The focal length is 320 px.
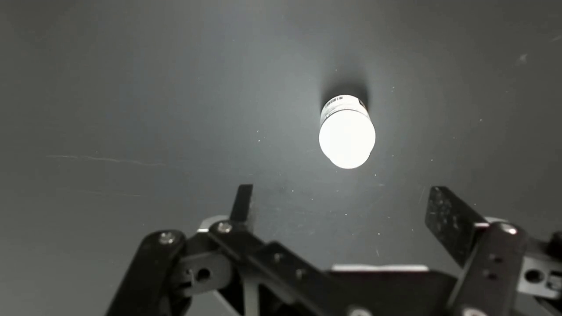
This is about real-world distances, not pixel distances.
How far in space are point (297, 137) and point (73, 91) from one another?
0.30m

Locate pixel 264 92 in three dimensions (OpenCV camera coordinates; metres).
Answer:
(-0.023, -0.083, 0.400)

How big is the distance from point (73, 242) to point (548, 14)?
2.396 ft

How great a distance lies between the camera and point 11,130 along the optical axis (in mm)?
467

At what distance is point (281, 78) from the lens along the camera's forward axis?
0.39 m

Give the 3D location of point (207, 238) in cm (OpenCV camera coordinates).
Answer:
(-2.6, 2.8, 11.3)

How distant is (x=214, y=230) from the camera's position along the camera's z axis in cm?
11.3

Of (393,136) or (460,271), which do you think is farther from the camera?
(460,271)

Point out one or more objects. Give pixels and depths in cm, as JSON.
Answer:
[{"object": "table", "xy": [263, 101], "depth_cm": 40.5}]

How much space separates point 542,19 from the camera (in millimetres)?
334

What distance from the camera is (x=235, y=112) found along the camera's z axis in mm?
415

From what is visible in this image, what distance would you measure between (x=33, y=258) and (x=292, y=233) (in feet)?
1.58

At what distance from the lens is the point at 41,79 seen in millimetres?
426

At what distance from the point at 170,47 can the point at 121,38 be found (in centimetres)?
6.1

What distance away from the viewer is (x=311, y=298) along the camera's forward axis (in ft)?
0.24

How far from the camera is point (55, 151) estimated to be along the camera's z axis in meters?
0.47

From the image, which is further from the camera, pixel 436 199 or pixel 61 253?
pixel 61 253

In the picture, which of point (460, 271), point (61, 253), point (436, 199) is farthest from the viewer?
point (61, 253)
